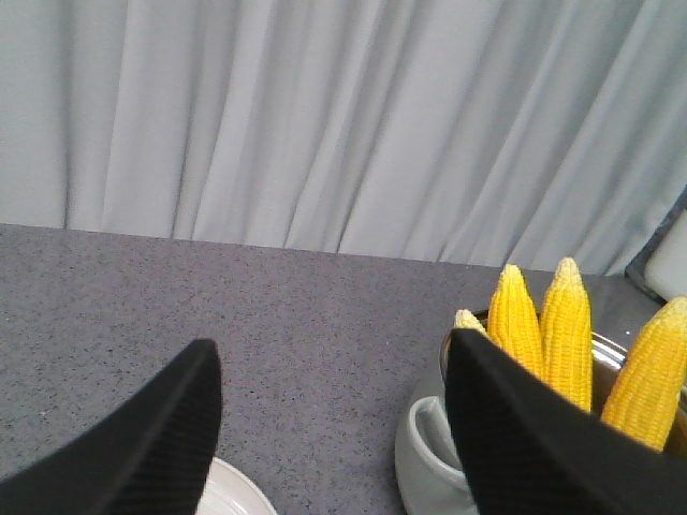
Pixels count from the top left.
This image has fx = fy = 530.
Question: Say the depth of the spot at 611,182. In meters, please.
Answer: 0.902 meters

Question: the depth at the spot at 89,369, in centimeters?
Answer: 50.4 centimeters

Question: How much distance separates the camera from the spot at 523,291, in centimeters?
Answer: 48.9 centimeters

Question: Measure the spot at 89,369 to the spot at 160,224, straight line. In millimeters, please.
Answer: 263 millimeters

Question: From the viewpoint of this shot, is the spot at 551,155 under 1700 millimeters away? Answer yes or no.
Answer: yes

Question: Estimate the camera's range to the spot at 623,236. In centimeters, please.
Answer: 97.2 centimeters

